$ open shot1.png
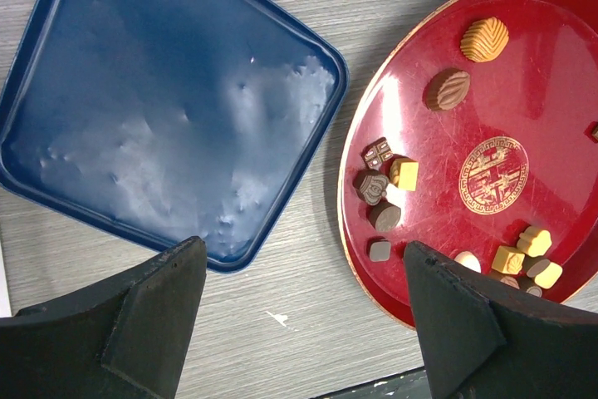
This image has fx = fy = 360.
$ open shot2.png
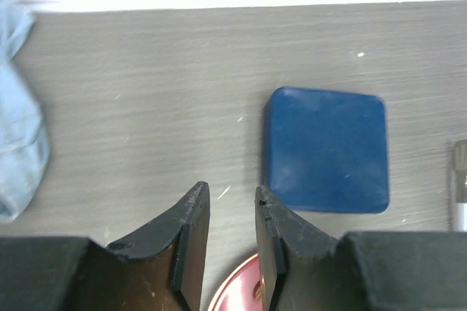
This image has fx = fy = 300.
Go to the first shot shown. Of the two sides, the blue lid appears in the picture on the left.
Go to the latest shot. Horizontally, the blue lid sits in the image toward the right.
